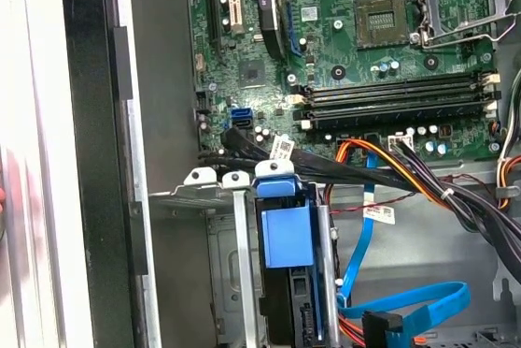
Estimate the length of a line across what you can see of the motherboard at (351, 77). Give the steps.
Real size: about 24.1 cm
Edges: (195, 77), (499, 77)
Apparent size = 499 - 195 = 304 px
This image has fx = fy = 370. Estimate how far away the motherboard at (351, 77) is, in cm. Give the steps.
Distance from the camera = focal length * real size / apparent size = 370 * 24.1 / 304 = 29.3 cm
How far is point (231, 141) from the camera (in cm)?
26.3
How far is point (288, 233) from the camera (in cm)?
16.6
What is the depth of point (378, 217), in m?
0.257
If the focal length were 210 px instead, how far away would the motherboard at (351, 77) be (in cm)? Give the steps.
Distance from the camera = focal length * real size / apparent size = 210 * 24.1 / 304 = 16.6 cm
